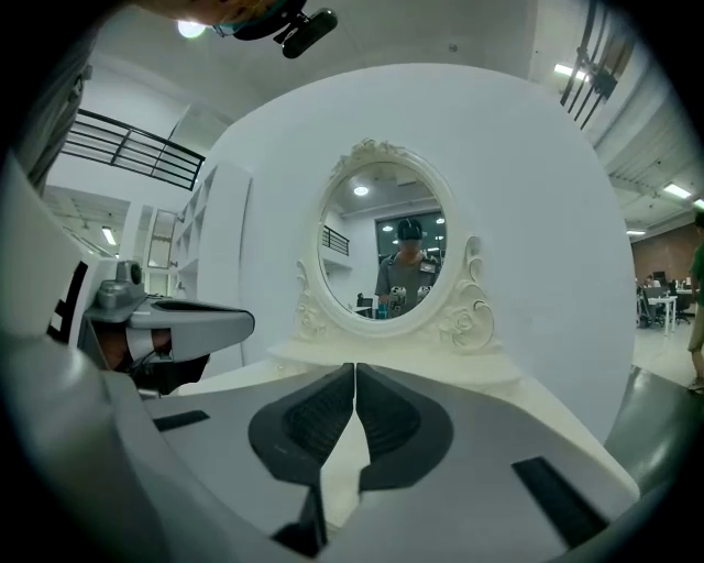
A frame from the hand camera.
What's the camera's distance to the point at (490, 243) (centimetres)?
37.7
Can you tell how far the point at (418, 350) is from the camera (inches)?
17.1
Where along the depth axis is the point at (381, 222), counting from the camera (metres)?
0.552
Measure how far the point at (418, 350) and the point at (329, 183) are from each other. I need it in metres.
0.665
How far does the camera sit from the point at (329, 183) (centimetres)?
59.0
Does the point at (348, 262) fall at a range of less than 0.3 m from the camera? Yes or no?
no
